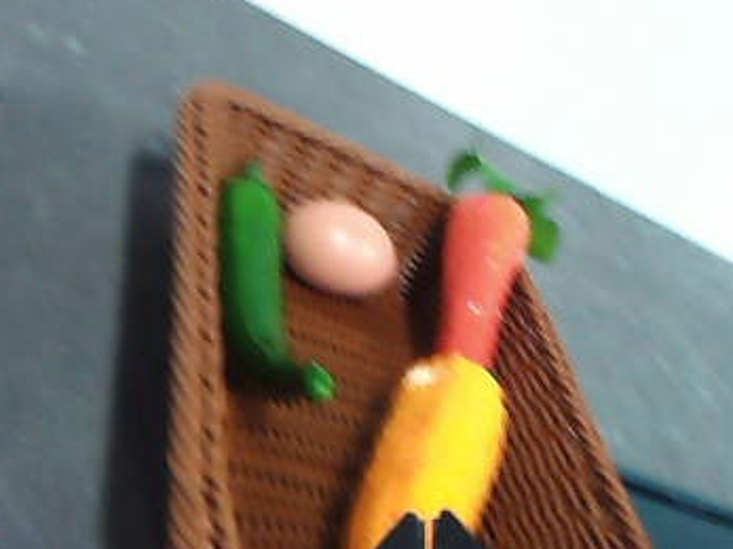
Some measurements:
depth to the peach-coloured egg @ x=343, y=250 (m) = 0.451
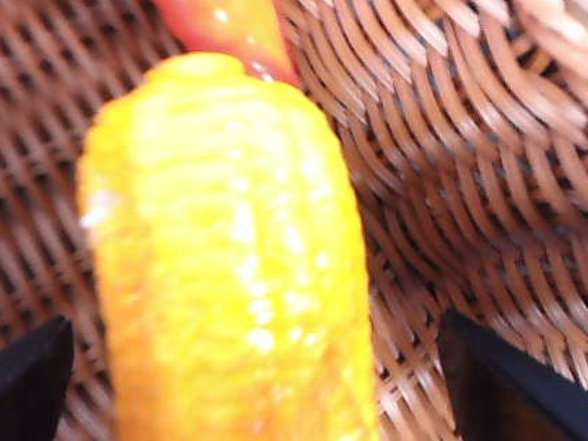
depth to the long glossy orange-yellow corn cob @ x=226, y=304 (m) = 0.096
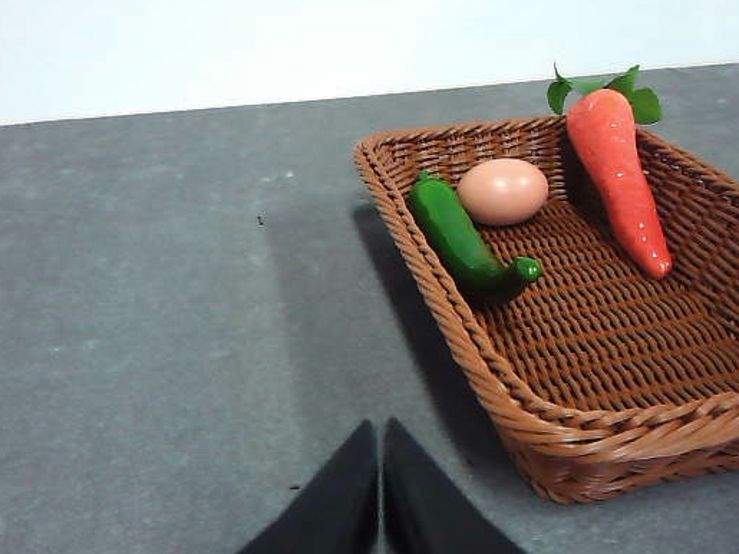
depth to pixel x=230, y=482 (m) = 0.271
